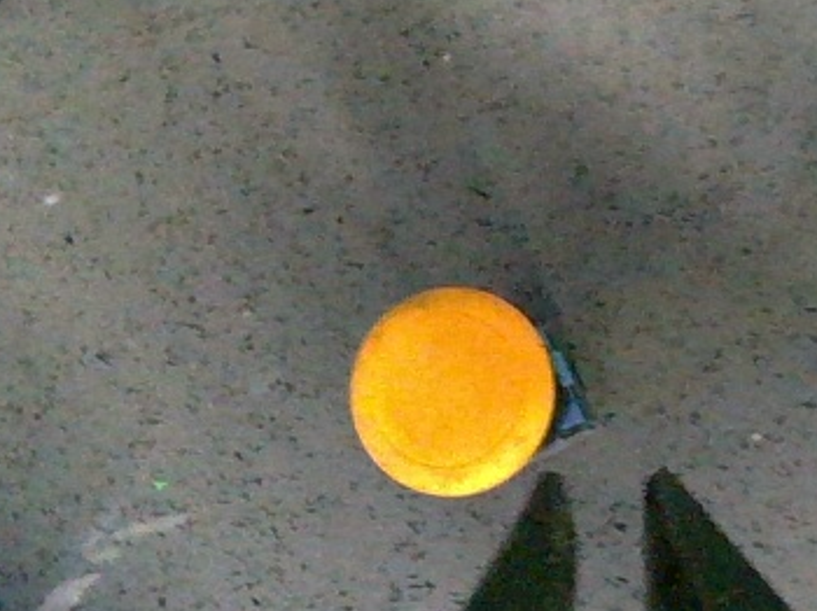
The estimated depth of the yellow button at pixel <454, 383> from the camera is 167 millimeters.
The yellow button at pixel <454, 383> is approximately 37 millimeters in width.
